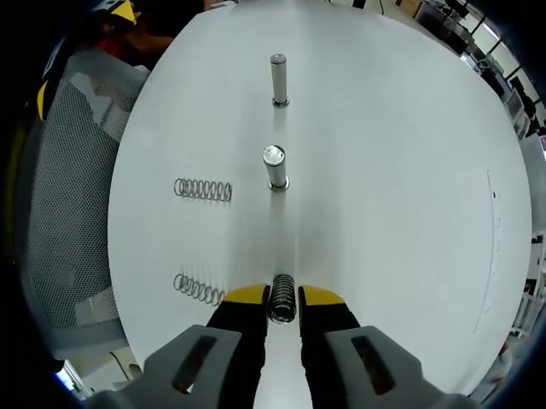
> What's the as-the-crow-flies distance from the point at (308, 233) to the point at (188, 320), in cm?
About 14.4 cm
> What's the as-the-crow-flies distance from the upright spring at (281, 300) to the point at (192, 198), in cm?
About 11.4 cm
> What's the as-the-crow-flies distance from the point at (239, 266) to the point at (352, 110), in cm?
About 18.3 cm
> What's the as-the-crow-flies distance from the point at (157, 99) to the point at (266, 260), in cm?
About 24.5 cm
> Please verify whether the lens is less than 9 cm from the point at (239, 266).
No
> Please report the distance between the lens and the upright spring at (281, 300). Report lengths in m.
About 0.097 m
